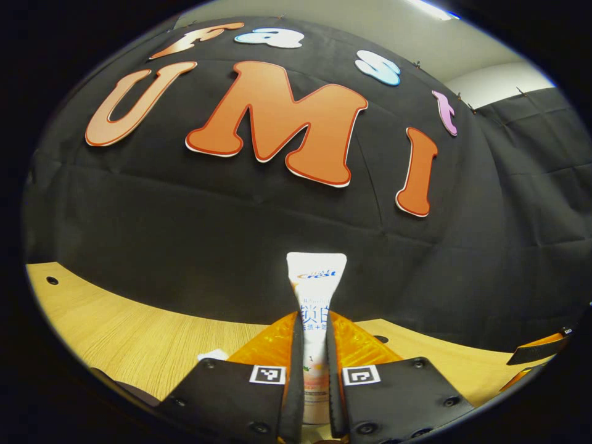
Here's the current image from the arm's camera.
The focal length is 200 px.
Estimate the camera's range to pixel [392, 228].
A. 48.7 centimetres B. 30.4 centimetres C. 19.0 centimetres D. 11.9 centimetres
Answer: A
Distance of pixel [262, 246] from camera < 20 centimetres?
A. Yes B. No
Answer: B
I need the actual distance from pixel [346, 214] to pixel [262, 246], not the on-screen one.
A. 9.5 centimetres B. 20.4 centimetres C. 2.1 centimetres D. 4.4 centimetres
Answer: B
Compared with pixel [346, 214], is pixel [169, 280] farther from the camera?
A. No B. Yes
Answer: A
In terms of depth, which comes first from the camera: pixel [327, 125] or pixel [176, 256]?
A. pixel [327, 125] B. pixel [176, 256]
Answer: B
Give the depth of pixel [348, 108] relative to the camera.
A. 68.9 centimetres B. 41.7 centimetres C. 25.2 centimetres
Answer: B
